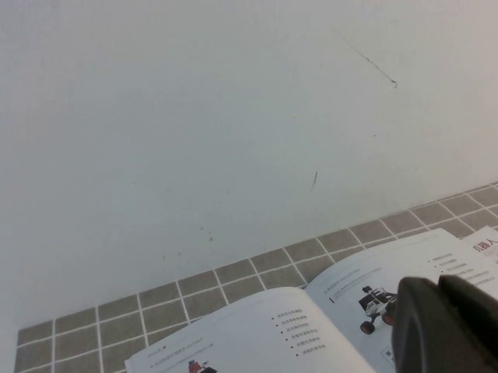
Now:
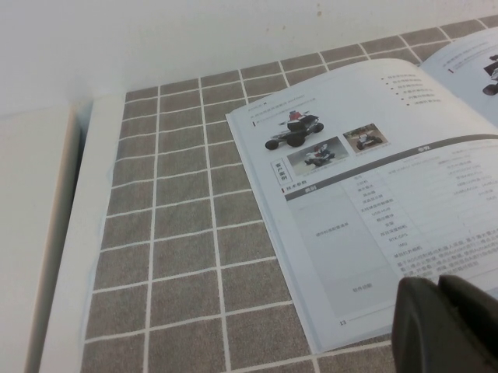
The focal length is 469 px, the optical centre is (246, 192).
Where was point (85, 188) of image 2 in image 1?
out of view
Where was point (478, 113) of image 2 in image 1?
[358, 357]
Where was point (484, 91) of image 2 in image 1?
[361, 328]
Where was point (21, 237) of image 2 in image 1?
out of view
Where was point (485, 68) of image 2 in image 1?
[359, 301]
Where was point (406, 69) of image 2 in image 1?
[293, 302]
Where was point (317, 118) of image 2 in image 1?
[215, 372]
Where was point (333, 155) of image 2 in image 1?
out of view
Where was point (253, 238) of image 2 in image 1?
out of view
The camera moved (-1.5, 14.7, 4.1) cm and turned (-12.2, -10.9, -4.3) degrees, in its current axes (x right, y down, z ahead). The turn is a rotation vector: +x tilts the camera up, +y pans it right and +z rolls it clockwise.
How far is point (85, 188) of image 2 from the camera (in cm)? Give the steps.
Same point in image 1: out of view, so can't triangulate
Depth by eye ≈ 44.5 cm
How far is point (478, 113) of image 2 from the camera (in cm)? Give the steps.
Same point in image 1: (358, 357)
Lens distortion: small
Corrected for the turn = (358, 357) rotated by (12.2, 10.9, 4.3) degrees = (440, 269)
Disparity in y = 269 - 113 = 156 px
Pixels from centre = 269 - 192 = 77 px
Depth = (focal length * move down - pixels from centre * move ahead) / disparity = (469 * 14.7 - 77 * 4.1) / 156 = (6894.3 - 315.7) / 156 = 6578.6 / 156 = 42.2 cm
